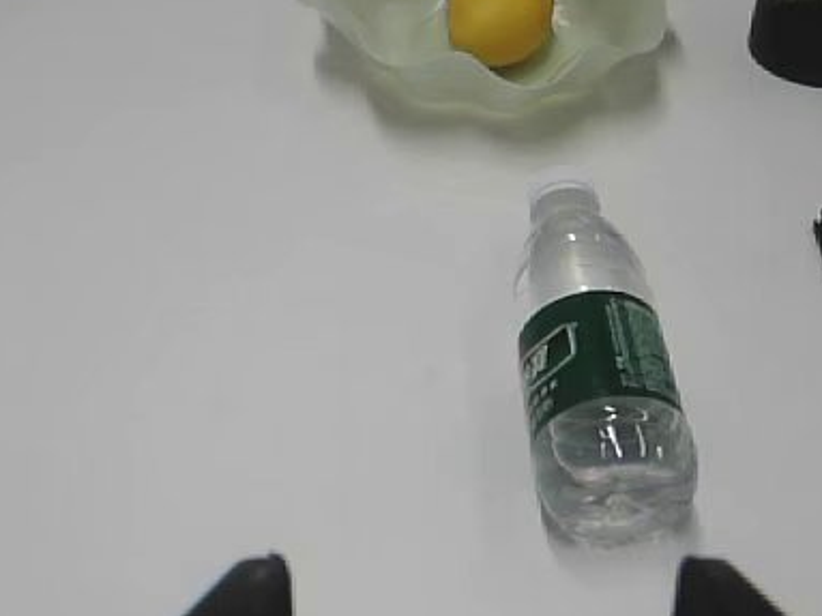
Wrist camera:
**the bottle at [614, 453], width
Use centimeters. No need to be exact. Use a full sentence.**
The width across the bottle at [614, 453] works out to 5 centimeters.

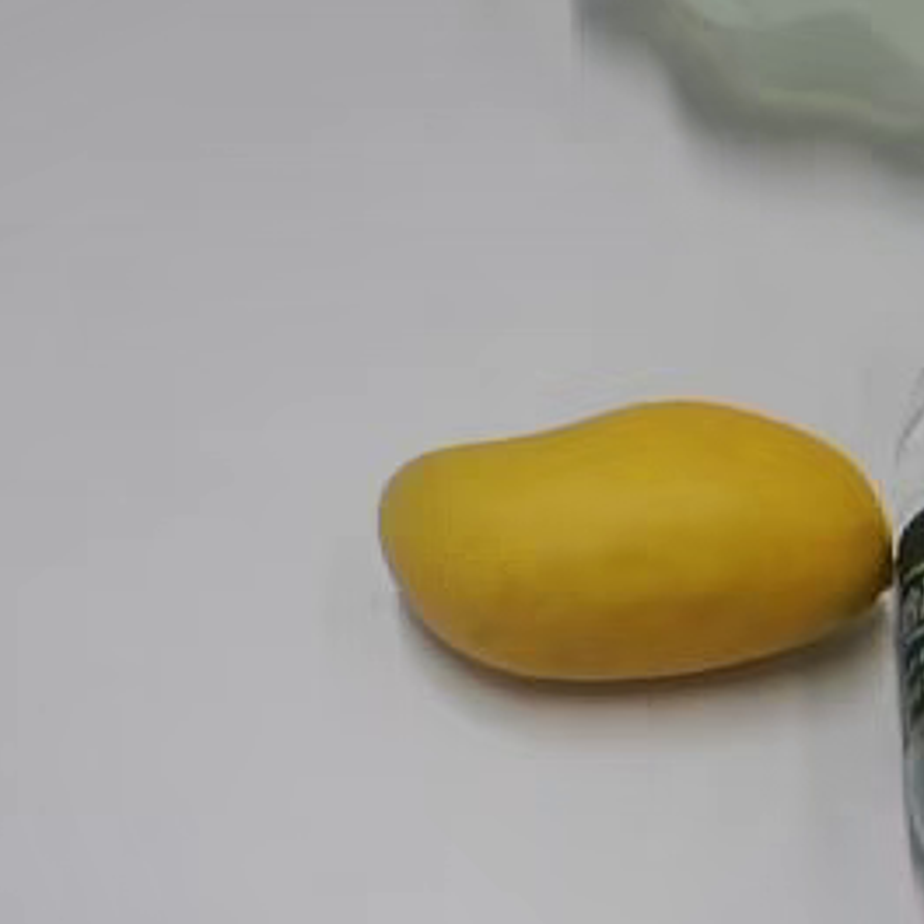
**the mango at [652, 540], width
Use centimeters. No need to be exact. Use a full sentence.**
The width across the mango at [652, 540] works out to 6 centimeters.

